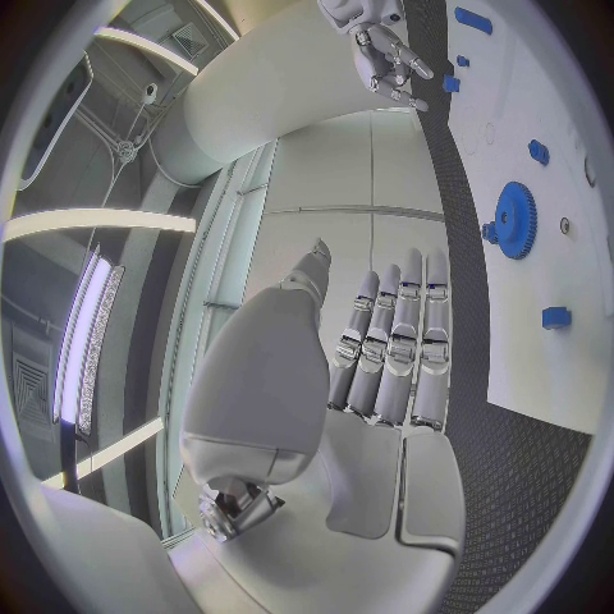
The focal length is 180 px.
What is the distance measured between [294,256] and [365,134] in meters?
0.920

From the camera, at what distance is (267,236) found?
3.732ft

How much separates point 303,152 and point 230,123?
64.0 centimetres

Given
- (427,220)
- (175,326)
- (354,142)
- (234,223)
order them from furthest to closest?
(234,223) → (175,326) → (354,142) → (427,220)

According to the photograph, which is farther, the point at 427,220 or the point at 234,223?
the point at 234,223

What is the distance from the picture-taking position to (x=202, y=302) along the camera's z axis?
1677mm

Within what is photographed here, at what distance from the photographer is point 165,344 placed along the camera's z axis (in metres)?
1.334

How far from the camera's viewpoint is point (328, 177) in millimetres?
1046

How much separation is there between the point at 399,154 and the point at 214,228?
180.9cm

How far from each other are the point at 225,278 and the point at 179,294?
0.498 m

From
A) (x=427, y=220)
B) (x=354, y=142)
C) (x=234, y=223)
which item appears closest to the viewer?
(x=427, y=220)

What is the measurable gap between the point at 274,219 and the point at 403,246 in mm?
844

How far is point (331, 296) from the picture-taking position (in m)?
0.920

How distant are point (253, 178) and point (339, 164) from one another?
1.221m

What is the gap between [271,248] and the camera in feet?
3.635

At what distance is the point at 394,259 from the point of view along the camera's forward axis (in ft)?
2.731

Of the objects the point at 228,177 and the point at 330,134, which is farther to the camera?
the point at 228,177

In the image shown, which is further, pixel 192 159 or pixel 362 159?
pixel 192 159

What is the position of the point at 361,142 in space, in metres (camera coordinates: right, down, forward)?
(0.368, -0.959, 1.001)

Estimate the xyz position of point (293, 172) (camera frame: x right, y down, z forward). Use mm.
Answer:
(-124, -831, 1159)

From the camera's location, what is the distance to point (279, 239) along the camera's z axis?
3.603 ft

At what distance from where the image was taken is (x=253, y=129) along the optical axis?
111.1 centimetres

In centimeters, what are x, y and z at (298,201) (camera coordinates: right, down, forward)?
(-7.7, -58.7, 109.6)
